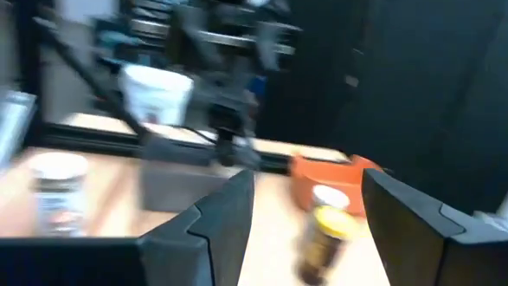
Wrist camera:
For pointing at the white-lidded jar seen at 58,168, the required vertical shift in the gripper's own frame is down.
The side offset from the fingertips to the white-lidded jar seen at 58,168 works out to 27.8 cm left.
